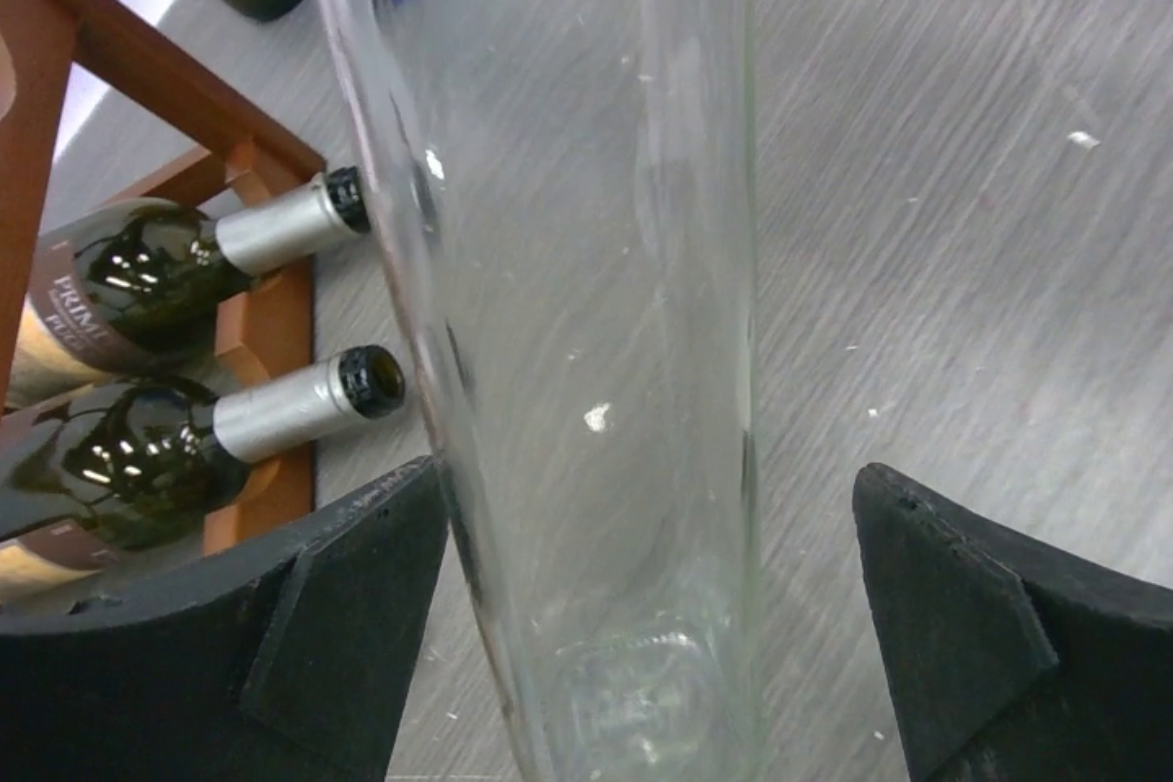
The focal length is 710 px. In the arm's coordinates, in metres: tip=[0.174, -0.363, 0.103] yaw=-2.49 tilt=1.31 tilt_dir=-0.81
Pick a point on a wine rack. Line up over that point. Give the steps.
Wine rack: at (30, 33)
Where the gripper would land: (754, 553)
Gap right in the picture ≈ -0.217 m
Gap up in the picture ≈ 0.173 m
Picture right, in the arm's axes = (cos(yaw), sin(yaw)) = (cos(-2.49), sin(-2.49)) = (-0.795, -0.606)
Picture up, in the arm's axes = (-sin(yaw), cos(yaw)) = (0.606, -0.795)
Move = gap right · picture right + gap up · picture up = -0.217 · (-0.795, -0.606) + 0.173 · (0.606, -0.795) = (0.277, -0.006) m
Goal = tip + move = (0.174, -0.363) + (0.277, -0.006) = (0.451, -0.369) m
Distance to move = √(0.277² + (-0.006)²) = 0.277 m
Lined up before the move (within 0.02 m)? 0.277 ≥ 0.02, so no
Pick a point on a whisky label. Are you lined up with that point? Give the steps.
Whisky label: at (54, 554)
Where the gripper would land: (754, 553)
Gap right in the picture ≈ -0.260 m
Gap up in the picture ≈ 0.007 m
Picture right, in the arm's axes = (cos(yaw), sin(yaw)) = (cos(-2.49), sin(-2.49)) = (-0.795, -0.606)
Picture up, in the arm's axes = (-sin(yaw), cos(yaw)) = (0.606, -0.795)
Move = gap right · picture right + gap up · picture up = -0.260 · (-0.795, -0.606) + 0.007 · (0.606, -0.795) = (0.211, 0.152) m
Goal = tip + move = (0.174, -0.363) + (0.211, 0.152) = (0.385, -0.211) m
Distance to move = √(0.211² + 0.152²) = 0.260 m
Lined up (within 0.02 m)? 0.260 ≥ 0.02, so no
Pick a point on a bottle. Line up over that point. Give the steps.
Bottle: at (140, 267)
Where the gripper would land: (754, 553)
Gap right in the picture ≈ -0.252 m
Gap up in the picture ≈ 0.129 m
Picture right, in the arm's axes = (cos(yaw), sin(yaw)) = (cos(-2.49), sin(-2.49)) = (-0.795, -0.606)
Picture up, in the arm's axes = (-sin(yaw), cos(yaw)) = (0.606, -0.795)
Move = gap right · picture right + gap up · picture up = -0.252 · (-0.795, -0.606) + 0.129 · (0.606, -0.795) = (0.279, 0.050) m
Goal = tip + move = (0.174, -0.363) + (0.279, 0.050) = (0.453, -0.313) m
Distance to move = √(0.279² + 0.050²) = 0.283 m
Lined up before the move (within 0.02 m)? 0.283 ≥ 0.02, so no
